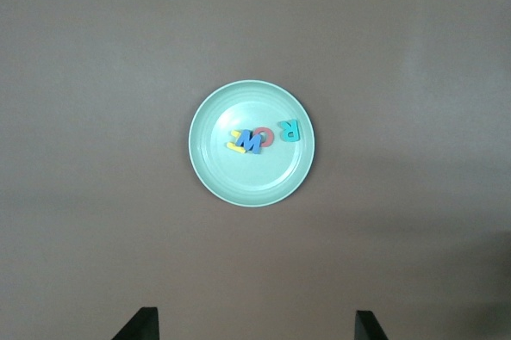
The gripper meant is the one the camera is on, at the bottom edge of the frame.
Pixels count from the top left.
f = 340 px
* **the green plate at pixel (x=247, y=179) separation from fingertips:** 40.9 centimeters.
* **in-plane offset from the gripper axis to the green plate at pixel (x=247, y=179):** Left: 4.2 centimeters and up: 6.3 centimeters.
